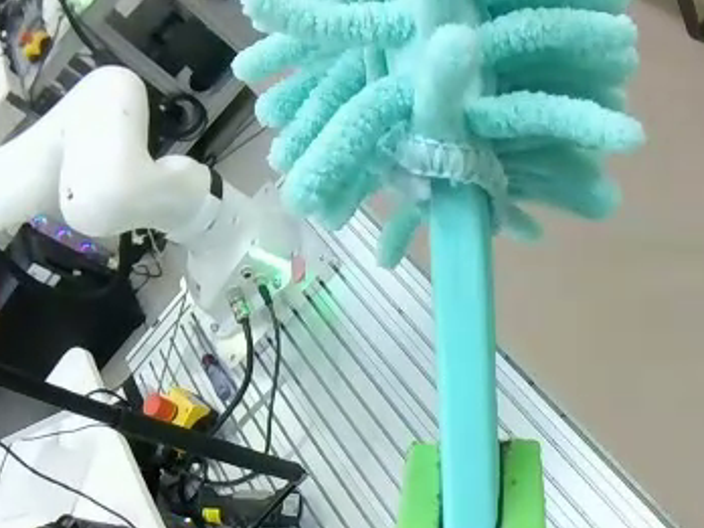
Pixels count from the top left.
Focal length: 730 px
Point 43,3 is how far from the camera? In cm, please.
220.4
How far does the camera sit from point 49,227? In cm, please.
241.8
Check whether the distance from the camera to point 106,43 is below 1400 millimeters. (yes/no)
no
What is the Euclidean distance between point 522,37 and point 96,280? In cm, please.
250.9
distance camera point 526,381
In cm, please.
71.3
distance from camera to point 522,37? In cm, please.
10.8
